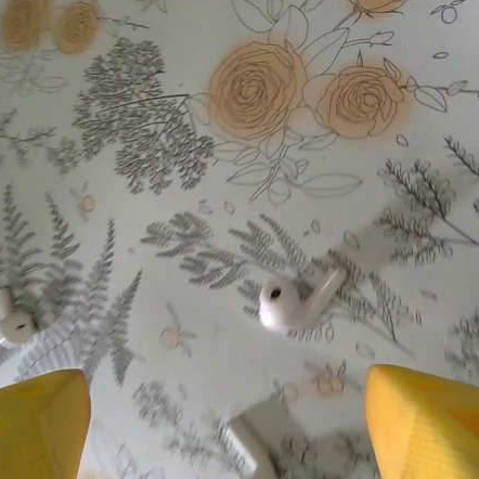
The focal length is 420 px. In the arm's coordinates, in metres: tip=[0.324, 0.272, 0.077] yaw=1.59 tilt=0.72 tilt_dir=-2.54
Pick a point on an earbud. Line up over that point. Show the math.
Earbud: at (289, 300)
Spot straight below the gripper: (302, 350)
Error right in the picture ≈ 0.000 m
Error up in the picture ≈ 0.018 m
Picture right, in the arm's axes = (cos(yaw), sin(yaw)) = (cos(1.59), sin(1.59)) = (-0.019, 1.000)
Picture up, in the arm's axes = (-sin(yaw), cos(yaw)) = (-1.000, -0.019)
Move = error right × picture right + error up × picture up = 0.000 × (-0.019, 1.000) + 0.018 × (-1.000, -0.019) = (-0.018, 0.000) m
Target = tip + move = (0.324, 0.272) + (-0.018, 0.000) = (0.306, 0.272) m
Length of the move = √((-0.018)² + 0.000²) = 0.018 m
Already lined up (within 0.02 m)? 0.018 < 0.02, so yes
